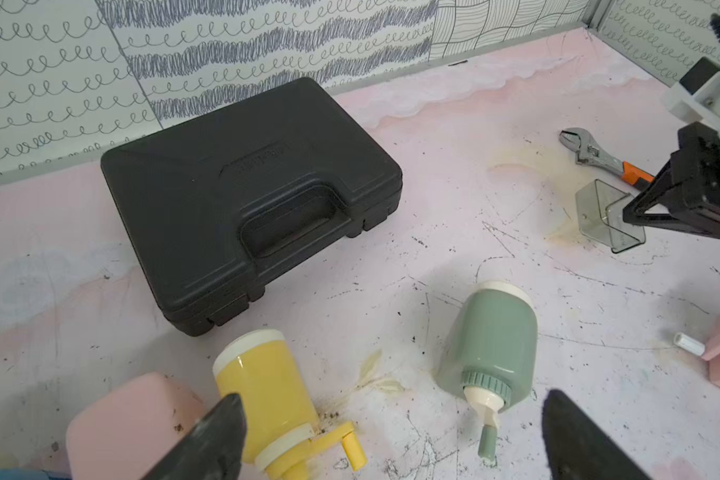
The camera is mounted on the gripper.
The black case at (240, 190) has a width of 23 cm.
